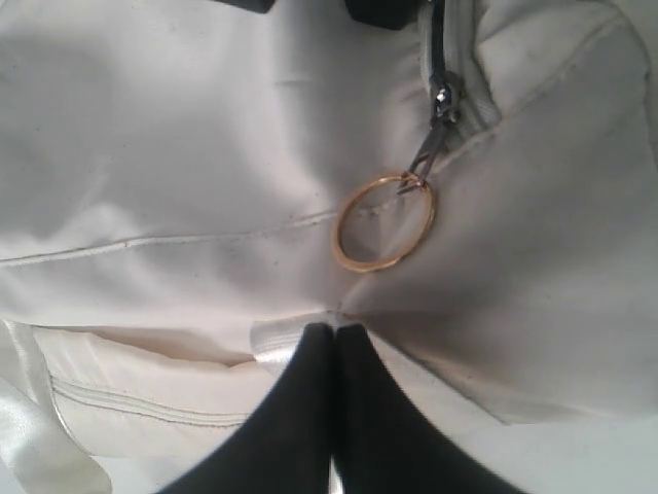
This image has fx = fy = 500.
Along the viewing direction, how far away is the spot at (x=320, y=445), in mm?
74 millimeters
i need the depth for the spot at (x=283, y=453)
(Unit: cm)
6.8 centimeters
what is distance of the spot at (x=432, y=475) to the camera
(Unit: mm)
62 millimeters
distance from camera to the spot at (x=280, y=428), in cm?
7.4 centimeters
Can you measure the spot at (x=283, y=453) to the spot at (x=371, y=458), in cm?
1.2 centimeters
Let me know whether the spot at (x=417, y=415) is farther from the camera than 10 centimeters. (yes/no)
no
